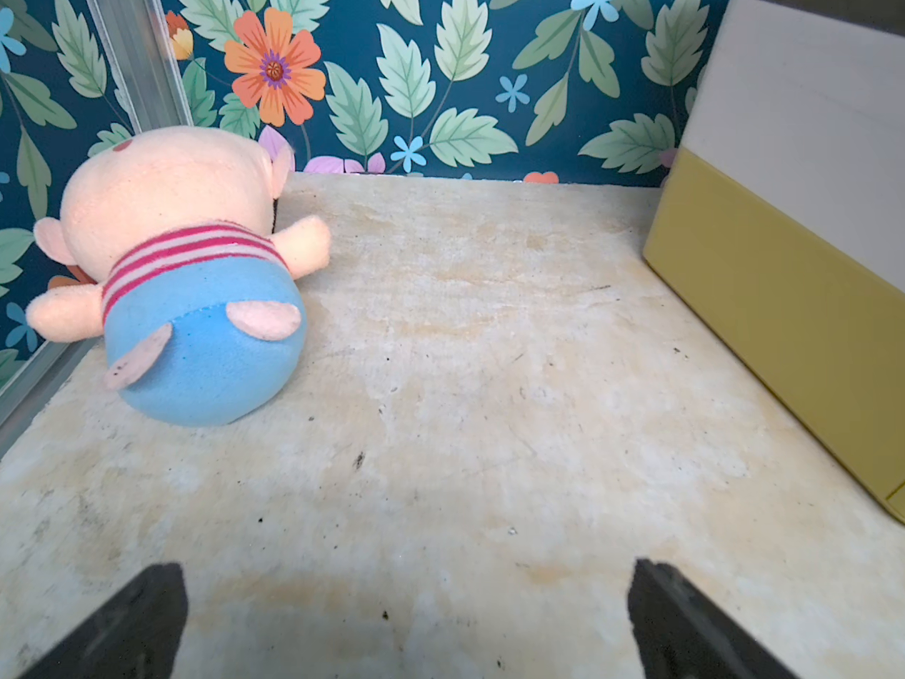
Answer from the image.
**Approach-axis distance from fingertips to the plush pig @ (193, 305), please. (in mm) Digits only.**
111

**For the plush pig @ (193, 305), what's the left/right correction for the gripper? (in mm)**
89 left

